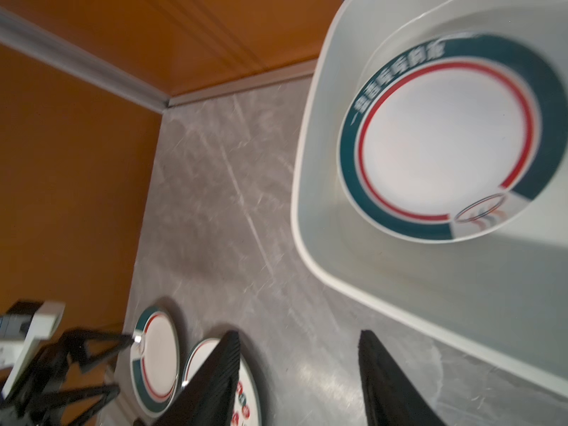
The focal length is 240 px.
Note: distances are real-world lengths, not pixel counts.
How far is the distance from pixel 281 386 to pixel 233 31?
53.6cm

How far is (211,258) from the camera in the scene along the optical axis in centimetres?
49.8

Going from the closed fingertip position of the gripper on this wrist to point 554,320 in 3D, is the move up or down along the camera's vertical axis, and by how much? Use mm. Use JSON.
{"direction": "down", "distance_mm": 40}

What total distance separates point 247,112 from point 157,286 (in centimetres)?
44.7

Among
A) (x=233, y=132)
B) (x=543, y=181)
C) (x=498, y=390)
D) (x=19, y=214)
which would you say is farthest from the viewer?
(x=19, y=214)

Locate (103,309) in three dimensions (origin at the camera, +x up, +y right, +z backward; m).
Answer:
(-0.235, -0.471, -0.666)

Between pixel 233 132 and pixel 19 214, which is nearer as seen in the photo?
pixel 233 132

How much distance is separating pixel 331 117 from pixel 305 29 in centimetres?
16.8

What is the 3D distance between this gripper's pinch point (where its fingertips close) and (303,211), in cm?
18.8

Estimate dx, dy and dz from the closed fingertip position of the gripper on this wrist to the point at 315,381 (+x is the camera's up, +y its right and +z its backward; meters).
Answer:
(-0.168, 0.040, -0.237)

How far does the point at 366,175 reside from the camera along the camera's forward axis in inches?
11.04

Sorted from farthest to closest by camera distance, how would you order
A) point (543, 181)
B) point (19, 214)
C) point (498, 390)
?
point (19, 214), point (498, 390), point (543, 181)

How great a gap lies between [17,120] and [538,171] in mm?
847

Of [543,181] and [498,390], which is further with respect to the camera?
[498,390]

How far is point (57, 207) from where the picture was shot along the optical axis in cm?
58.3

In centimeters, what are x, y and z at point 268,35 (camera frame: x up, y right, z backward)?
(27.7, -2.4, -39.3)

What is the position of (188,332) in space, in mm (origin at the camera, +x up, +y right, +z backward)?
(-230, -195, -515)

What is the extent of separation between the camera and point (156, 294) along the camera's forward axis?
61.1cm

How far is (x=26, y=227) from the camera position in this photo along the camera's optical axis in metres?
0.55

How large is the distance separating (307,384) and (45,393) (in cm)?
30.8

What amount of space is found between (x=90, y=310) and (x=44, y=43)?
1.901ft

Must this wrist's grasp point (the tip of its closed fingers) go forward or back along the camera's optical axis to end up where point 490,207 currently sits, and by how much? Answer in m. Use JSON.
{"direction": "forward", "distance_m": 0.108}

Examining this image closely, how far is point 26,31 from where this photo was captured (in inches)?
19.93

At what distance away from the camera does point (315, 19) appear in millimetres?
340

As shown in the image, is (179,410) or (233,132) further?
(233,132)

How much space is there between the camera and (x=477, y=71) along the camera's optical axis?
0.22 meters

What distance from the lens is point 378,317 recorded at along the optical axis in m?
0.29
